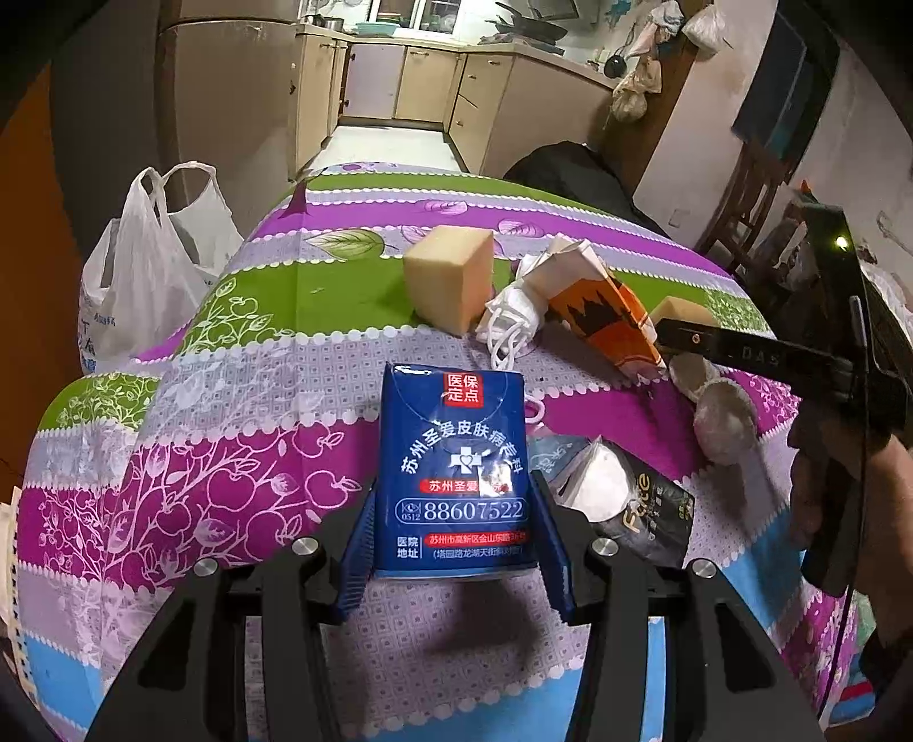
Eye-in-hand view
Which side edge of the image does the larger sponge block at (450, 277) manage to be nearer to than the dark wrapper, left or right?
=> Left
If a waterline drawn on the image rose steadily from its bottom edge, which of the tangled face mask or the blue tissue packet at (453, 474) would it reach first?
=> The blue tissue packet
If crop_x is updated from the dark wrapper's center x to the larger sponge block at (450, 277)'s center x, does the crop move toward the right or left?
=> Left
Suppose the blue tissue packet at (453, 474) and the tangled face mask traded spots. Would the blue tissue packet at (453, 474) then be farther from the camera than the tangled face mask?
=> Yes
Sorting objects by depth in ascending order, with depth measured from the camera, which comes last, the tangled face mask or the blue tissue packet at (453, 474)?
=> The tangled face mask
